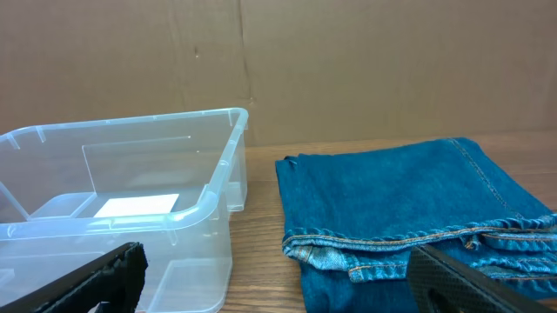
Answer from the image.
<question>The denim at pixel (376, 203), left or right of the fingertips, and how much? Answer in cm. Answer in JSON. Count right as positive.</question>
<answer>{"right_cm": 12}</answer>
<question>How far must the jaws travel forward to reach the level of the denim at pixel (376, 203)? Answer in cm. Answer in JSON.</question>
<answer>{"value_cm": 21}</answer>
